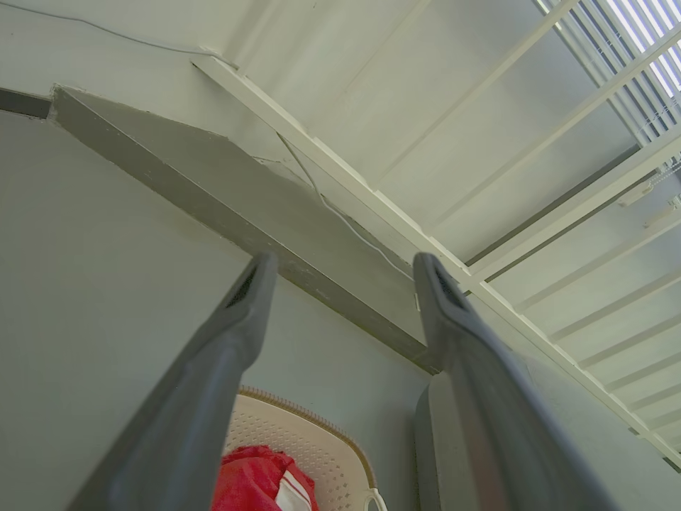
Seen from the camera, the spot at x=26, y=490 lies at a depth of 34 cm.
Looking at the spot at x=85, y=465 and the spot at x=320, y=218, the one further back is the spot at x=320, y=218.
Measured from the camera, the spot at x=325, y=375 is 71 cm away.
The spot at x=85, y=465 and the spot at x=320, y=218 sit about 69 cm from each other.
From the viewpoint of this photo, the spot at x=652, y=359 is 108 cm away.
The camera is separated from the spot at x=118, y=138 by 62 cm.
